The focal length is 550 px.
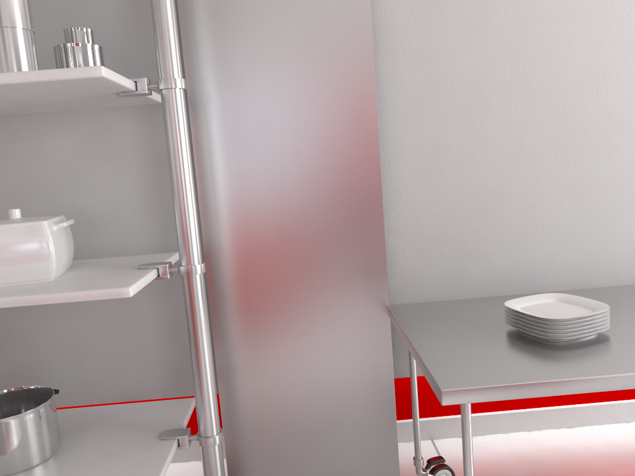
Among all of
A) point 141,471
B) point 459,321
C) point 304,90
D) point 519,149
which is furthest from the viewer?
point 519,149

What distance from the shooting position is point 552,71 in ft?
6.02

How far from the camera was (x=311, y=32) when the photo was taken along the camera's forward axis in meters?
1.73

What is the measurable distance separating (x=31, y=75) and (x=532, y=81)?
4.91 feet

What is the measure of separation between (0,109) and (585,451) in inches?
92.8

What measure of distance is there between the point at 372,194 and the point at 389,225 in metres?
0.15

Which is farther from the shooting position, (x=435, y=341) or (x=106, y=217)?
(x=106, y=217)

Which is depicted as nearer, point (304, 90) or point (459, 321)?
point (459, 321)

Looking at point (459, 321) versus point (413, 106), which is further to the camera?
point (413, 106)

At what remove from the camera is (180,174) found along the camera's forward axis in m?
1.50

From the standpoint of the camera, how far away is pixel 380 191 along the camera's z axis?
1.80 m

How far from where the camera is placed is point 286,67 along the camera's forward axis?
68.4 inches

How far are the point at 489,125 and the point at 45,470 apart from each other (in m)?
1.70

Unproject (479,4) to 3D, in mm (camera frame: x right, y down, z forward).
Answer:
(528, -766, 1799)

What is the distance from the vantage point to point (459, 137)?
1.85 m

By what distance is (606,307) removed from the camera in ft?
4.68

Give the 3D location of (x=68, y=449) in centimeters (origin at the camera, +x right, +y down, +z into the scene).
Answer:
(-72, 61, 160)

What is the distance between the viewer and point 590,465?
203 centimetres

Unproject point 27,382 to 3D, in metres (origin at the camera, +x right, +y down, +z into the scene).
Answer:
(-1.01, 0.50, 1.92)

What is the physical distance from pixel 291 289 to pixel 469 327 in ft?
1.93

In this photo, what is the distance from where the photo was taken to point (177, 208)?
1.52 metres

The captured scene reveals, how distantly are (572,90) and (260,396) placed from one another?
148 centimetres

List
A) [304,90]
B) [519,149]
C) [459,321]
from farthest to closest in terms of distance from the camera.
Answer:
1. [519,149]
2. [304,90]
3. [459,321]
